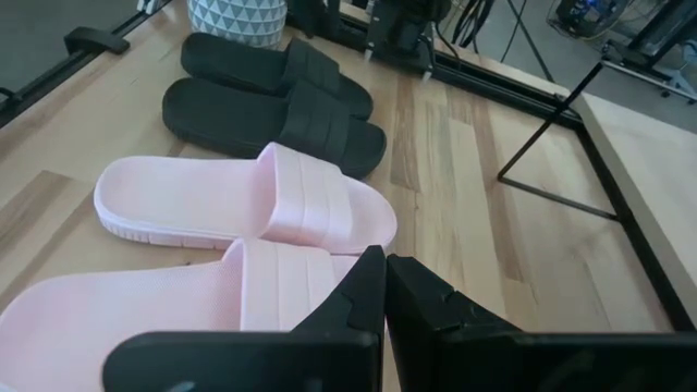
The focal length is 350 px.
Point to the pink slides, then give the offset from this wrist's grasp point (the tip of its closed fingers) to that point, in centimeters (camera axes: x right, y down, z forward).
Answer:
[252,201], offset (-9.6, -1.5, 19.9)

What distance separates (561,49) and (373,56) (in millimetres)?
3939

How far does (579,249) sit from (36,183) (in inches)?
22.76

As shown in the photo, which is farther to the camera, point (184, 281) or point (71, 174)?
point (71, 174)

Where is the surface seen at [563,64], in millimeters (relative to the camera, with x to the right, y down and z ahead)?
(2042, -1282, 3351)

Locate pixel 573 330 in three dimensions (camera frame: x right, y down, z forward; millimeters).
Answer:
(233, 138, 365)

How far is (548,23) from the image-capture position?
412.8 centimetres

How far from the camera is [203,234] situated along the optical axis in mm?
278

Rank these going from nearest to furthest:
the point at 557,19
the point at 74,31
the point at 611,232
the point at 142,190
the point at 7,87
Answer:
the point at 142,190 → the point at 7,87 → the point at 74,31 → the point at 611,232 → the point at 557,19

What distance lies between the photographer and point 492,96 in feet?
2.076

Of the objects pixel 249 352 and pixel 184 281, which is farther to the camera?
pixel 184 281

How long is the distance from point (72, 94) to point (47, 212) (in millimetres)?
151

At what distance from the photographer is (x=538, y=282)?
38.8cm

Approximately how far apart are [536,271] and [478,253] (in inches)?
2.88

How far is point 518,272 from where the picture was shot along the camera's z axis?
15.28 inches

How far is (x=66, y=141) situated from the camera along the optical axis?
320 millimetres

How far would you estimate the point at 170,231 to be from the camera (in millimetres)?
271

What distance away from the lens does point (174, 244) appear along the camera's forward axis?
0.282 m
